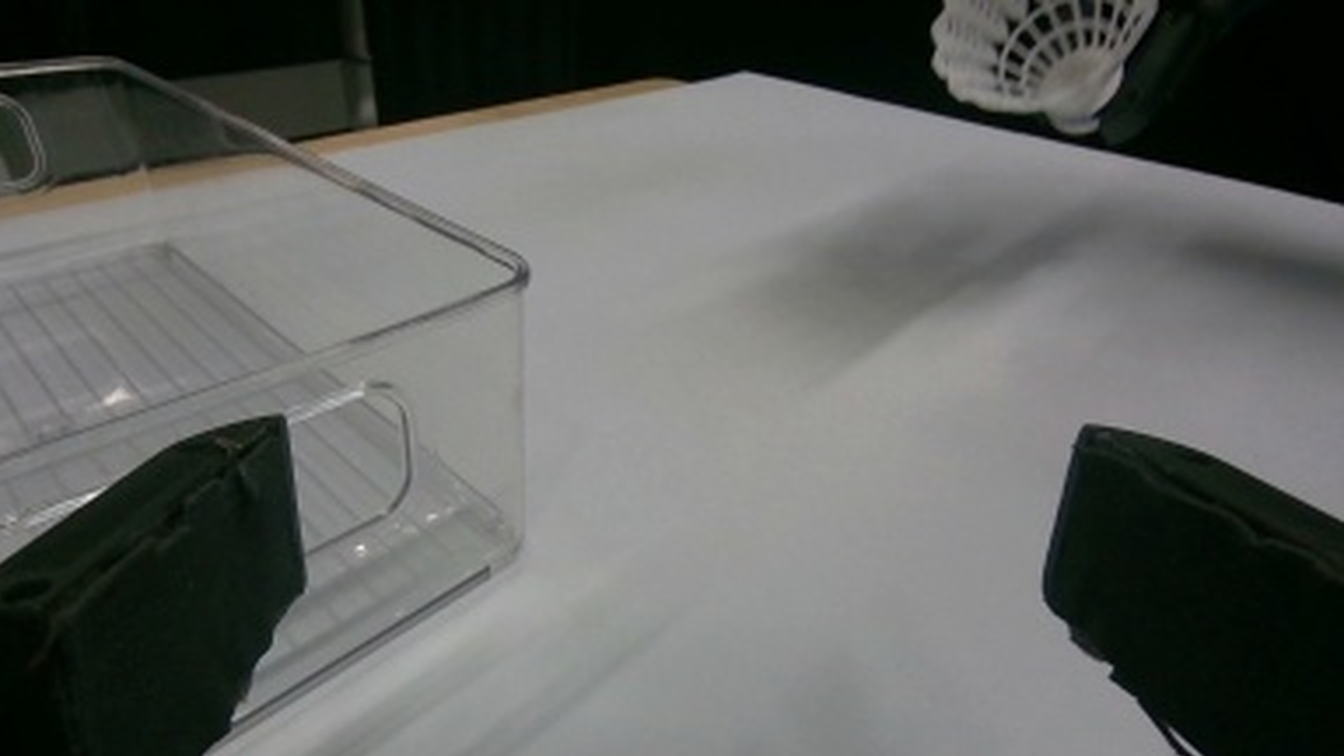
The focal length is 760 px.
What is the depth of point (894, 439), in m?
0.249
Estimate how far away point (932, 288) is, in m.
0.342
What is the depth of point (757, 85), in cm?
64.9
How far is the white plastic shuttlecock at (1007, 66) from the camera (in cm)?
25.1
